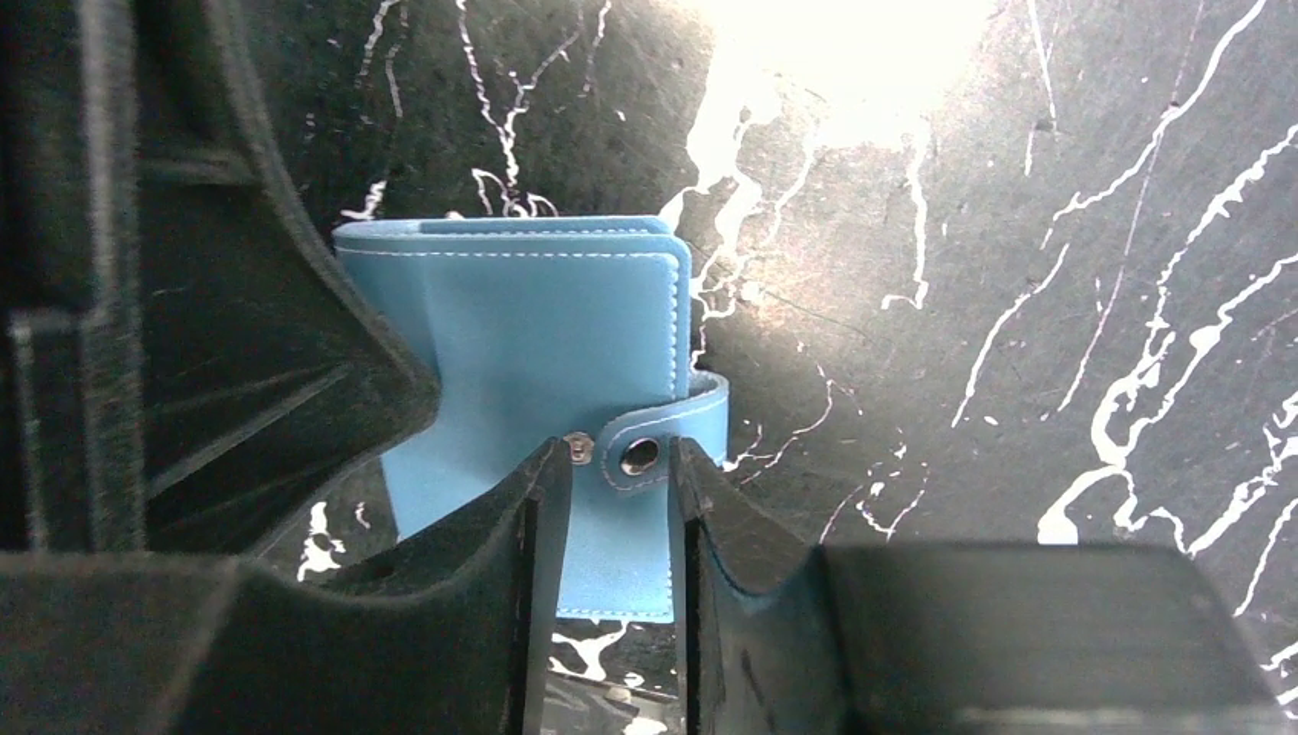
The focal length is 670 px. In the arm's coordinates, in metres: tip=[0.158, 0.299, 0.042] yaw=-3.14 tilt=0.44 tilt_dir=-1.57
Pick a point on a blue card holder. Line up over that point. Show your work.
Blue card holder: at (538, 305)
Going straight down, the gripper lands at: (615, 439)
Gap right in the image ≈ -0.016 m
Gap up in the image ≈ 0.032 m
Image right, in the arm's axes = (cos(yaw), sin(yaw)) = (cos(-3.14), sin(-3.14)) = (-1.000, -0.002)
Image up, in the arm's axes = (-sin(yaw), cos(yaw)) = (0.002, -1.000)
Move = gap right * image right + gap up * image up = -0.016 * (-1.000, -0.002) + 0.032 * (0.002, -1.000) = (0.016, -0.032) m
New position = tip + move = (0.158, 0.299) + (0.016, -0.032) = (0.174, 0.267) m
Length of the move = sqrt(0.016^2 + (-0.032)^2) = 0.036 m
Lined up before moving (within 0.02 m)? 0.036 >= 0.02, so no
